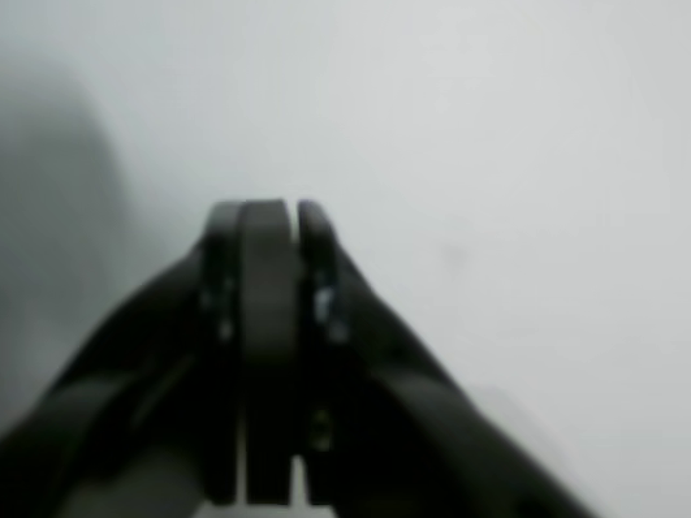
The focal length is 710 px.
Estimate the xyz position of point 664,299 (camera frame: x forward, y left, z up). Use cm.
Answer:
(19.2, -8.0, -1.1)

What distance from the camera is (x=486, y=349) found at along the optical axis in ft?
0.680

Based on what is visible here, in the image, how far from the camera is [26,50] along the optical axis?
25.8 cm

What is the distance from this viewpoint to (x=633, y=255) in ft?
0.637

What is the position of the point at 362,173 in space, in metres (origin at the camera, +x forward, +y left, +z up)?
(0.220, -0.004, 0.026)

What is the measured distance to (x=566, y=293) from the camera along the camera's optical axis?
7.87 inches

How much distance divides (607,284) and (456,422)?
0.136m

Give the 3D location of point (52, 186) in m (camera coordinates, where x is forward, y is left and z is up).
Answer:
(0.254, 0.110, 0.027)

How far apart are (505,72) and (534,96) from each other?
1.1 cm

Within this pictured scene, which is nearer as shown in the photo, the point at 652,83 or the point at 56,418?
the point at 56,418

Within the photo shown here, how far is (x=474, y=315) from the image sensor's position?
0.683ft

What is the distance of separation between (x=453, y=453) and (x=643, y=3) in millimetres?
166

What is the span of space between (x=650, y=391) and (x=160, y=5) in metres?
0.196

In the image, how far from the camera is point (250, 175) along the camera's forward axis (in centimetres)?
23.1

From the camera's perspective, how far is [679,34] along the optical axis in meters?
0.192

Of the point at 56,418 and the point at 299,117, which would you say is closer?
the point at 56,418

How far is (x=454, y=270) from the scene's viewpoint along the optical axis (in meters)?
0.210

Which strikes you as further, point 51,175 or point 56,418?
point 51,175

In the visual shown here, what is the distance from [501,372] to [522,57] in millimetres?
88

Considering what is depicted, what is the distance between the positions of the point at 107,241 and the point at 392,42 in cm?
12.0

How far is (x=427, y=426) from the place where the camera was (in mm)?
72
